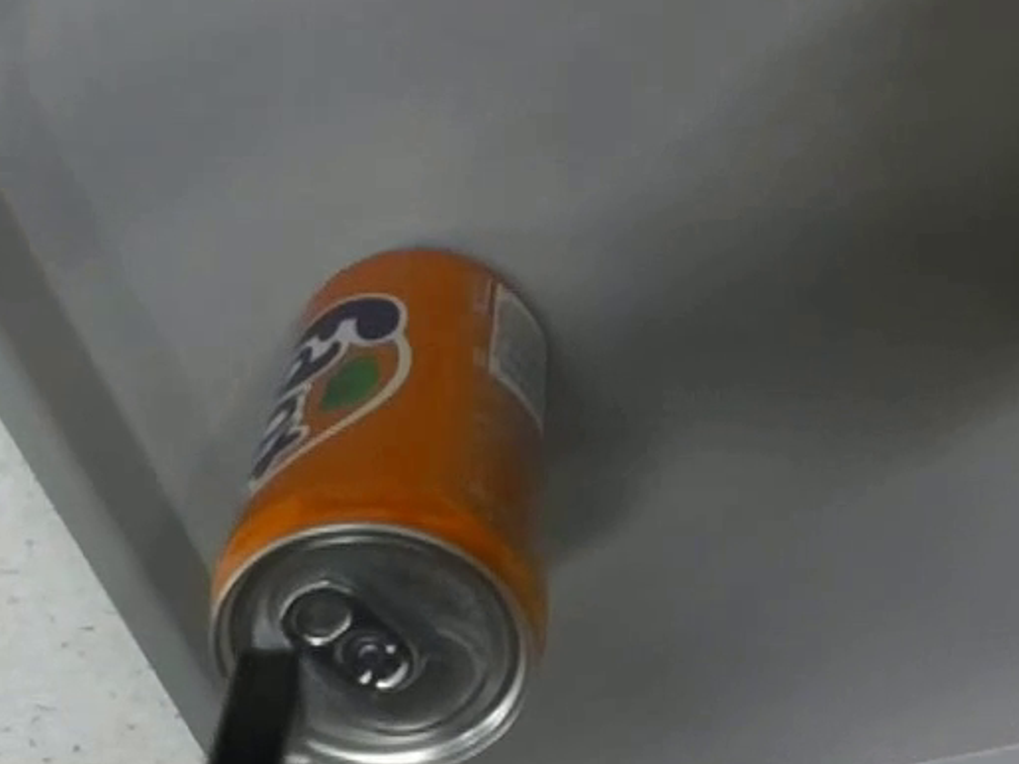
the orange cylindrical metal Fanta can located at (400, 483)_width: 5cm
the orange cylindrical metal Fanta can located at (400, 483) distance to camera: 23cm
